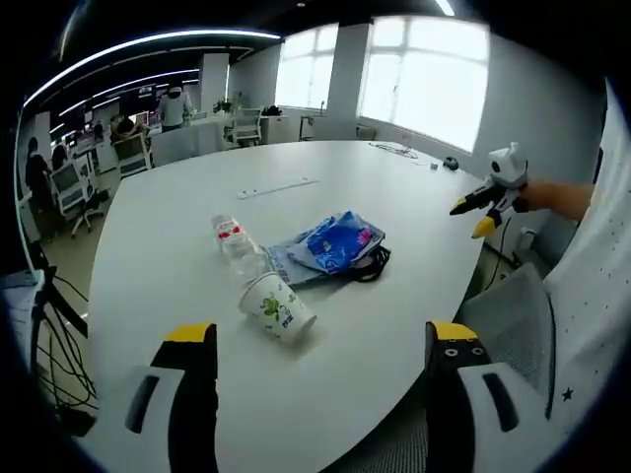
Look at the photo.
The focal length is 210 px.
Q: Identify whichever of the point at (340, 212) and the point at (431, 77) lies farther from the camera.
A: The point at (431, 77), it's more distant.
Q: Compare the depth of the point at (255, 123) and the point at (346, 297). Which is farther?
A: The point at (255, 123) is deeper.
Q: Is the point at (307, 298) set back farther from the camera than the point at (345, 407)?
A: yep
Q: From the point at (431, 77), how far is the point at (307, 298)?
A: Close to 2.820 m.
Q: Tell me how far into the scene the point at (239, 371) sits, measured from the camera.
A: 0.201 m or so.
